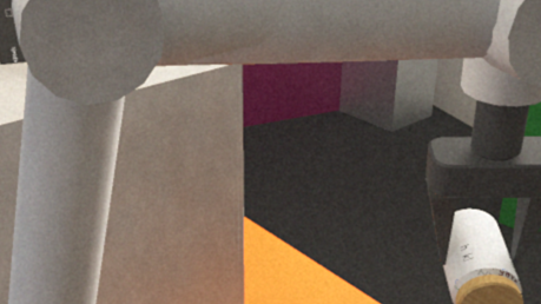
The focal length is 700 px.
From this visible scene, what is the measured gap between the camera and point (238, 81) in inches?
31.08

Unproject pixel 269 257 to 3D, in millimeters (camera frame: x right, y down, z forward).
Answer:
(-3, 182, 1210)

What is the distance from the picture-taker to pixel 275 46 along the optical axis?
0.518 m

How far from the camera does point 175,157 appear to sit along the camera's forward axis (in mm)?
769

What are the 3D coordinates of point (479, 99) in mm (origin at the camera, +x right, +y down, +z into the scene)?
(180, -46, 631)

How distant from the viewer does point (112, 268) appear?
30.20 inches

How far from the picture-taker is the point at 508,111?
25.17 inches

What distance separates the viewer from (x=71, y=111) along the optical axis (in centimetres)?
48.4

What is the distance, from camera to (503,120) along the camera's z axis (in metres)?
0.644

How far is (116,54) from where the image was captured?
0.462m

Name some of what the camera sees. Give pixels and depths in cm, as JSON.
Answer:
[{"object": "jar", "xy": [481, 272], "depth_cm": 70.3}]
